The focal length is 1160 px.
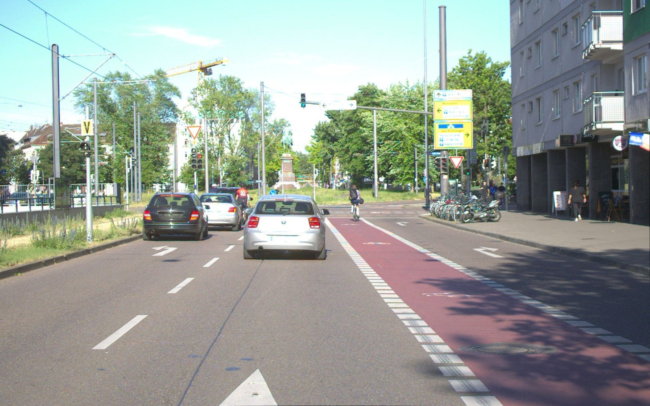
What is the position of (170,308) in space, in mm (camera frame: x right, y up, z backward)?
(-1937, -1378, -14735)

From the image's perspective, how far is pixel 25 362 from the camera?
394 inches

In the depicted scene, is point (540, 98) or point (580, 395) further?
point (540, 98)

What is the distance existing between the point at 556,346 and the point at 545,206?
1967 inches

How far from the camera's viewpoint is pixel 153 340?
11484 mm

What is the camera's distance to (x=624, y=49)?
41095 mm

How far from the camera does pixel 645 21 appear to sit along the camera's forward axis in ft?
131

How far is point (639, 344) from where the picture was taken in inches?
454

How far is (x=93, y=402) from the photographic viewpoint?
826 centimetres

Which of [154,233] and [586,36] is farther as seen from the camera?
[586,36]

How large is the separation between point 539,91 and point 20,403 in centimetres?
5466

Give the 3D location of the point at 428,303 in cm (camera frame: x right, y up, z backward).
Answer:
(144, -141, -1577)

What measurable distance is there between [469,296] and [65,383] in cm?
910

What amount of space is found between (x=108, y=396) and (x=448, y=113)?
57.9m

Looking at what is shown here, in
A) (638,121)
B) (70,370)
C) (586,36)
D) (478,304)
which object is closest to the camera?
(70,370)

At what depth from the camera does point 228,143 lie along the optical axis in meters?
60.2

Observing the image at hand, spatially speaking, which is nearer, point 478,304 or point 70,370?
point 70,370

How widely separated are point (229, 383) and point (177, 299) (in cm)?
705

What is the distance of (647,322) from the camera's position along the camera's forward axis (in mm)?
13728

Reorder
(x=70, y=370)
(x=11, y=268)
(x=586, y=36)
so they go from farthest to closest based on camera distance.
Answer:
1. (x=586, y=36)
2. (x=11, y=268)
3. (x=70, y=370)

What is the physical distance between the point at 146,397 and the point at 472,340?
14.3 ft

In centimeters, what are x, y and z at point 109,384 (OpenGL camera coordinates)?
(-164, -141, -891)

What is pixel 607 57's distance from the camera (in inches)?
1703
